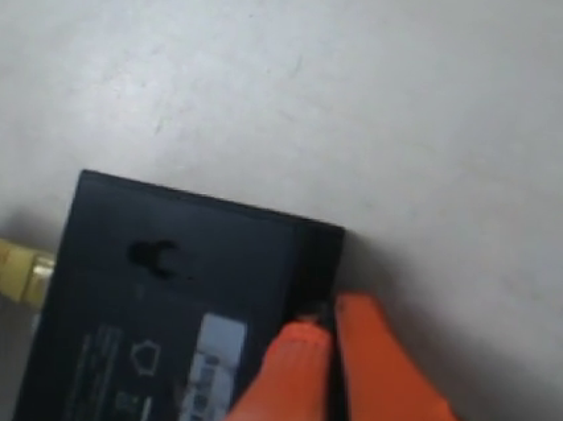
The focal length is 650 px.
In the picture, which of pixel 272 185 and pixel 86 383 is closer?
pixel 86 383

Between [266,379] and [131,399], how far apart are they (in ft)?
0.122

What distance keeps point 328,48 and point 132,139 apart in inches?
2.27

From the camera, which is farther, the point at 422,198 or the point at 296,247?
the point at 422,198

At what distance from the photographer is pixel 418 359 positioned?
132 millimetres

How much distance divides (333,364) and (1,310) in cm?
11.8

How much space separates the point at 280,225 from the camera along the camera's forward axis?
0.110 metres

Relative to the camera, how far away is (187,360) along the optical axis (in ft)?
0.371

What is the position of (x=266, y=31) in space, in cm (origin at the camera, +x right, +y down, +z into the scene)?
(-0.4, -4.4, 15.8)

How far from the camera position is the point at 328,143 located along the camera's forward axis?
14.6cm

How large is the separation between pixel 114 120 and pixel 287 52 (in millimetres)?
52

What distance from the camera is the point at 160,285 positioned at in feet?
0.388

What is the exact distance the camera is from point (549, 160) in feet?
0.406

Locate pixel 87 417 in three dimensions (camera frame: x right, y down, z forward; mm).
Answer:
(-34, 36, 121)

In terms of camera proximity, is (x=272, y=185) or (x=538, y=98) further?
(x=272, y=185)

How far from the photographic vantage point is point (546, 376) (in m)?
0.120

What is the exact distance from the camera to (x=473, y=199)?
5.12 inches

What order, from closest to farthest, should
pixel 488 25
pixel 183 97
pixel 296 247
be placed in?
1. pixel 296 247
2. pixel 488 25
3. pixel 183 97

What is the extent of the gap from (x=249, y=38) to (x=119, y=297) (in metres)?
0.073

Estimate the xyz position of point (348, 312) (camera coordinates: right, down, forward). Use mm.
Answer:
(11, 17, 111)

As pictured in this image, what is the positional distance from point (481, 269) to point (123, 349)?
69mm

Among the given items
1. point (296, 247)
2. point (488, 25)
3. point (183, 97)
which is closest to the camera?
point (296, 247)

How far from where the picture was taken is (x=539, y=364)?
0.121m
